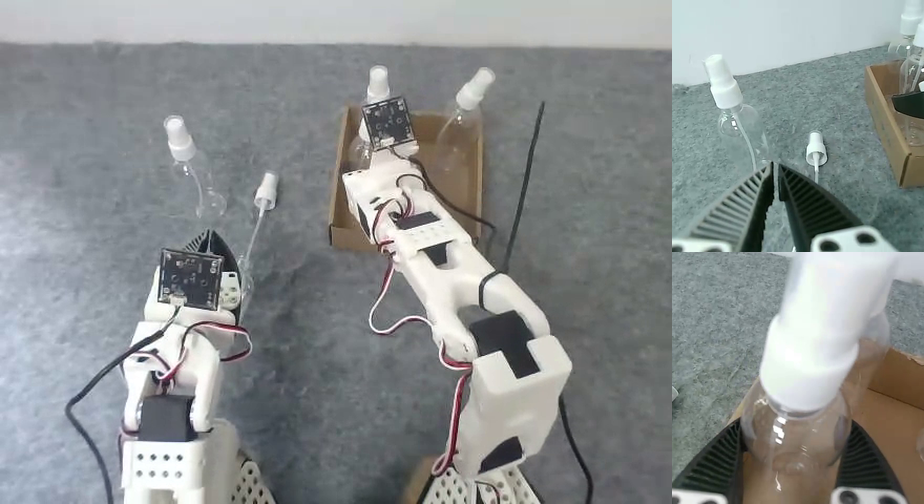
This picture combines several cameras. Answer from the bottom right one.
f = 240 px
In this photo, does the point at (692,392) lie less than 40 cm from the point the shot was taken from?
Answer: Yes
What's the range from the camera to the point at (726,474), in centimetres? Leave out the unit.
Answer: 8.8
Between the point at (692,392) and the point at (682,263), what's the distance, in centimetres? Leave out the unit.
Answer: 21.5
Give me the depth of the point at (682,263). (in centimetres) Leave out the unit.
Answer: 34.0
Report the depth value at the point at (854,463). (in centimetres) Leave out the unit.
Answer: 9.4
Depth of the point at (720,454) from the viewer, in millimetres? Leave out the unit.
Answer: 97
